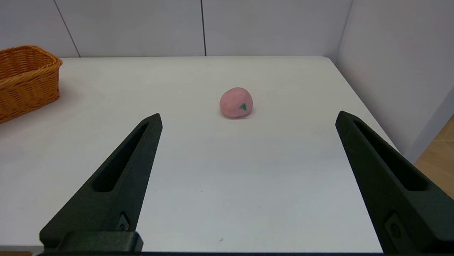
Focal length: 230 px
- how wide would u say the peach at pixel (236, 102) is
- About 6.2 cm
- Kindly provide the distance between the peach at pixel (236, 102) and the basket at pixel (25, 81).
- About 39.7 cm
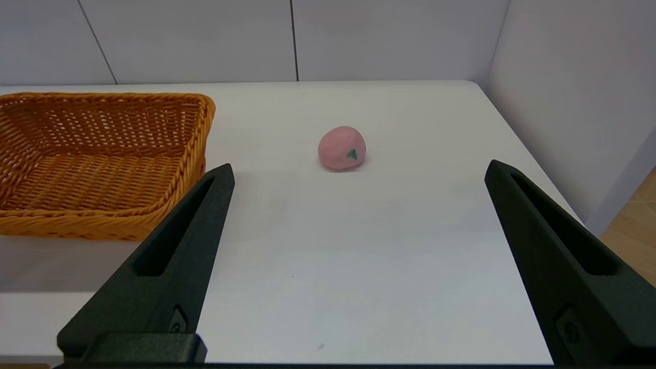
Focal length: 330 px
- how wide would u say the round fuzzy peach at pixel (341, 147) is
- About 6.1 cm
